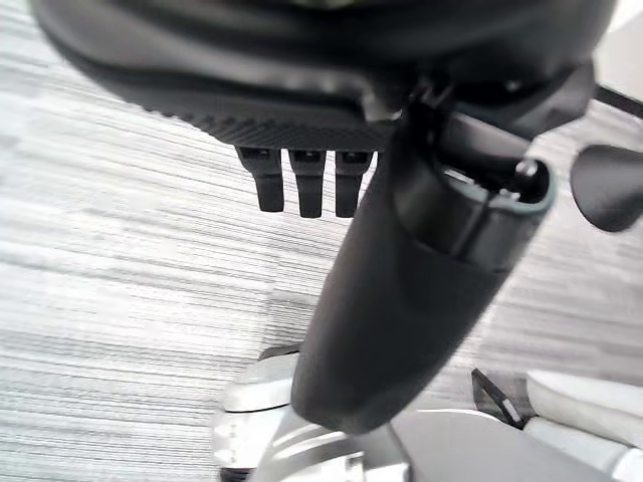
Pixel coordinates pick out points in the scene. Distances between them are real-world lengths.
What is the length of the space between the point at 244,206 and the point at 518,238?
55.1 cm

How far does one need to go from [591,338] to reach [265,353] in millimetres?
756

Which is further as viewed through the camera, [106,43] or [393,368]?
[393,368]

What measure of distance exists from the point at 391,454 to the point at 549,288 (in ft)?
2.359

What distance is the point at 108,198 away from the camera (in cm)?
50.9

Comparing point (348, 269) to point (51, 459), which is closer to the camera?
point (348, 269)

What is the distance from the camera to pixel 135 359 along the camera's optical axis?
0.488 metres

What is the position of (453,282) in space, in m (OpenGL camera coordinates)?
(0.025, -0.006, -0.065)

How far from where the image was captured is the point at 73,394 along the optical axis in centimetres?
46.3

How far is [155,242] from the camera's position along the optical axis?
51.8cm

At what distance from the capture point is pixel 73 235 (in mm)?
490

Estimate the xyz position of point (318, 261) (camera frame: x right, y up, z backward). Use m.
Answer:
(-0.033, -0.017, -0.586)

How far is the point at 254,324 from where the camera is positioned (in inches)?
21.22

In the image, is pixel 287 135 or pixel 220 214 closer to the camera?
pixel 287 135

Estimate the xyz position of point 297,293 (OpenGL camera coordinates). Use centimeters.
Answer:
(-7.1, -7.6, -56.6)

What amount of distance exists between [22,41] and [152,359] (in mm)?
586

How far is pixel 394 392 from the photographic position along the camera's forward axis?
0.094 meters

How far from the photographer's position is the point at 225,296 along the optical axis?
53.4 cm

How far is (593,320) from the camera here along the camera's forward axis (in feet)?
2.405

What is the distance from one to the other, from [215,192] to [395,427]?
1.593 feet

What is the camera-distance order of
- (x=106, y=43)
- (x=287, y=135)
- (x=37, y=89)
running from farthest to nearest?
(x=37, y=89), (x=287, y=135), (x=106, y=43)

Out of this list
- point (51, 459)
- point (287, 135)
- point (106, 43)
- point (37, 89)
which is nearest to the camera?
point (106, 43)

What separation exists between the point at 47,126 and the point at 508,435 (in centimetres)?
76.4
